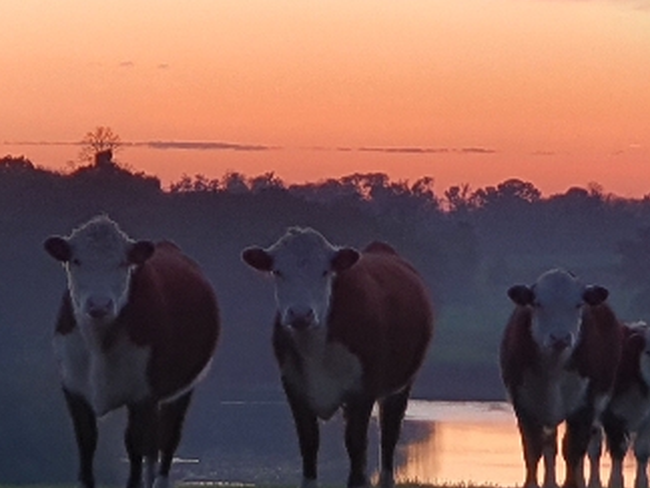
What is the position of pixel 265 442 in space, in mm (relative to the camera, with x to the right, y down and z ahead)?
(-1647, 5541, 63997)

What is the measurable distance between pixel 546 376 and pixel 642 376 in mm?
4300

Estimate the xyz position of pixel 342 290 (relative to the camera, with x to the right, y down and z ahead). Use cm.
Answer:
(17, 47, 2332)

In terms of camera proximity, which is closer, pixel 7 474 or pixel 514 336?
pixel 514 336

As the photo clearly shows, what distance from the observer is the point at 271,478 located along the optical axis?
44.1 metres

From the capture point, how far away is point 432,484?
27349mm

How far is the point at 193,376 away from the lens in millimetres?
24209

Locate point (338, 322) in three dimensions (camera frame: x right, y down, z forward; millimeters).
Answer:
(132, 786, 23008)

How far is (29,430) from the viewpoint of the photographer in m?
77.4

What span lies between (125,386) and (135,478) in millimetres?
936

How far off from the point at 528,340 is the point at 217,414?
159ft

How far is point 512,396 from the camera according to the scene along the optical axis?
24.4 meters

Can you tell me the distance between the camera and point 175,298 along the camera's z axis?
23.8 m

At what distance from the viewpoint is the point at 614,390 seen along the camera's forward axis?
91.6 ft

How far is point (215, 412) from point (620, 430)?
4515cm

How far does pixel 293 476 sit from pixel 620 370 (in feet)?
54.6

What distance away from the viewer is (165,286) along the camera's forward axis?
23.8 meters

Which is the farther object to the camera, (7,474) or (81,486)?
(7,474)

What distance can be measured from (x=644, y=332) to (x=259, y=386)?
49.2m

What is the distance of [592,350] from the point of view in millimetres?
24971
